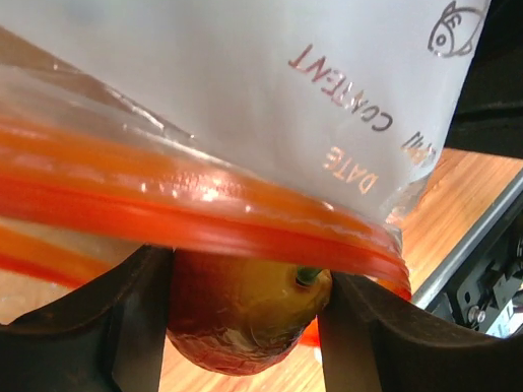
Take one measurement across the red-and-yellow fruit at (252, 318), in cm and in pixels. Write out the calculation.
Real size ≈ 4.2 cm
Opposite edges: (169, 308), (309, 325)
Size in the image = sqrt((309 - 169)^2 + (325 - 308)^2) = 141 px
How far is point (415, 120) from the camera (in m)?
0.072
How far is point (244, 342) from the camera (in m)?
0.108
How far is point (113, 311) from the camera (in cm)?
8.1
